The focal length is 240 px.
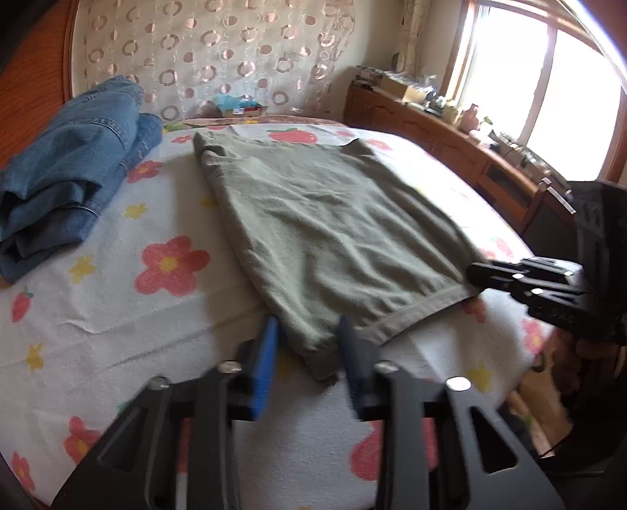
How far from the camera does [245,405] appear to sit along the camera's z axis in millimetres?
65

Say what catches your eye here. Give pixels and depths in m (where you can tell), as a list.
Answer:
- cluttered low wooden cabinet (431, 133): 1.203 m
- bright window (529, 86)

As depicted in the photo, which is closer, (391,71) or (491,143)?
(491,143)

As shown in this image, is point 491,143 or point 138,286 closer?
point 138,286

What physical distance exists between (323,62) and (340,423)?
2.202 meters

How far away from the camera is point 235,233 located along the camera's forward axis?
0.510 ft

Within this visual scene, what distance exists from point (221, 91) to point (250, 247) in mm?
1934

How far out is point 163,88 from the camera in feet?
3.927

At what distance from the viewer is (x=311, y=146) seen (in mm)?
285

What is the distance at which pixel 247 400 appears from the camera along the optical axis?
0.221 feet

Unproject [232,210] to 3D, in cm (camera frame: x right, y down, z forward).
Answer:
(-5.4, -3.9, 16.5)

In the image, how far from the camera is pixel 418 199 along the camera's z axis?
0.206m

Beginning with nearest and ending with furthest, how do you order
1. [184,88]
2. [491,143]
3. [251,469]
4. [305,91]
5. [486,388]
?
[251,469], [486,388], [491,143], [184,88], [305,91]

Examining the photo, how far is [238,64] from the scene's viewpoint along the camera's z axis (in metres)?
1.302

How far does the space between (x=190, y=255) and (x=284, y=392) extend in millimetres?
105

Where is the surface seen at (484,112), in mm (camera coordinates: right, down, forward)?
(1147, -995, 1020)

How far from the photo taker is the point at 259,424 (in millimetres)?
92

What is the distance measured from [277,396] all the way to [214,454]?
0.062 m
